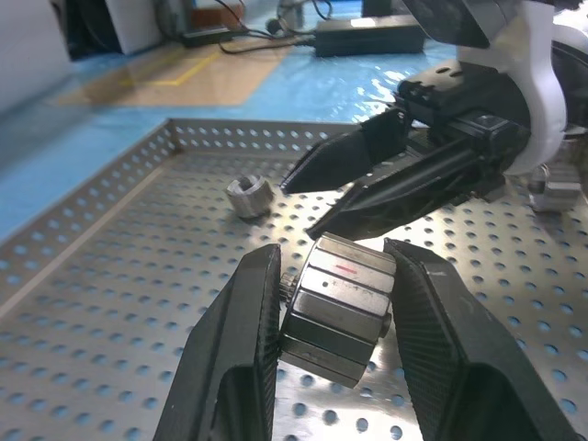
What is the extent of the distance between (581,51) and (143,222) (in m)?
0.304

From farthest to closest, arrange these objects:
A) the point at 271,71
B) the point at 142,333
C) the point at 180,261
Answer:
the point at 271,71 > the point at 180,261 > the point at 142,333

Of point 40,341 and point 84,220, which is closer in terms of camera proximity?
point 40,341

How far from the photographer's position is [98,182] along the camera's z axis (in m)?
0.312

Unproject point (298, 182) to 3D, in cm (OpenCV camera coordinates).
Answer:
(0.3, -2.2, 19.5)

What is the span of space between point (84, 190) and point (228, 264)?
0.477ft

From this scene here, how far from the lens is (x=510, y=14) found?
130 mm

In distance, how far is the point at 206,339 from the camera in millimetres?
65

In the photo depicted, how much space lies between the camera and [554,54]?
14.8 centimetres

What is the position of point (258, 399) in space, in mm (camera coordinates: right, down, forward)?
(-6, 30, 60)

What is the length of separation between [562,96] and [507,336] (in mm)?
127

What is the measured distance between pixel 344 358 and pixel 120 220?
285 mm

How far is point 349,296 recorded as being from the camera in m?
0.086

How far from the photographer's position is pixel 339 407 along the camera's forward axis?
169 mm

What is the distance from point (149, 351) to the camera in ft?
0.673

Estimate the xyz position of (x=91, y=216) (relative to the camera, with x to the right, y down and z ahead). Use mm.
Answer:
(-171, -6, 307)

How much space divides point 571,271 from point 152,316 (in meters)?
0.261

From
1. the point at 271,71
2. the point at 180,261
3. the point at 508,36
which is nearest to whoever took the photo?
the point at 508,36

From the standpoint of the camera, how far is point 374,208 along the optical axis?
14.2 centimetres

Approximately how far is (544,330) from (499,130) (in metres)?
0.123

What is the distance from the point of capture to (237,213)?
306 millimetres

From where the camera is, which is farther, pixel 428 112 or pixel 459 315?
pixel 428 112

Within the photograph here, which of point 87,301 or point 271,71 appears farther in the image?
point 271,71
